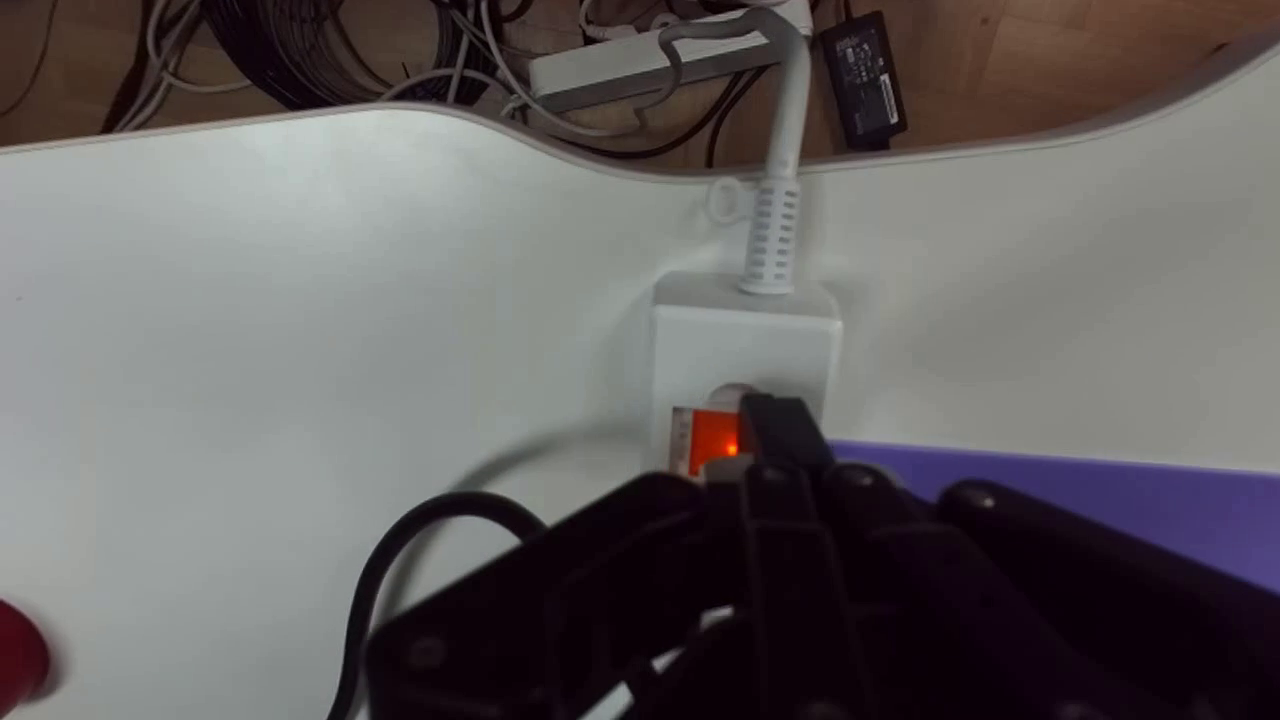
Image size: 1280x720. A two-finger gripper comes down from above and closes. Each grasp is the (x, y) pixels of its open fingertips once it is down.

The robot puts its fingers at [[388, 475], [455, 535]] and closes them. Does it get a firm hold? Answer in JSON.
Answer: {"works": true}

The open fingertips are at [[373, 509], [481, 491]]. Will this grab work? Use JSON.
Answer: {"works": false, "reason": "finger_hits_object"}

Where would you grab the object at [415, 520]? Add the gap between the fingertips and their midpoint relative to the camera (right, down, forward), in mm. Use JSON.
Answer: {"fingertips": [[390, 469], [462, 532]], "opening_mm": 31, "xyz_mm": [-69, 44, 234]}

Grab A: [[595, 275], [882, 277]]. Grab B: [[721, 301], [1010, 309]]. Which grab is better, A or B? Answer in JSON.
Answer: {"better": "A", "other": "finger_hits_object"}

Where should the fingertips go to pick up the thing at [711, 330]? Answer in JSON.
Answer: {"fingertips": [[614, 268], [865, 284]]}

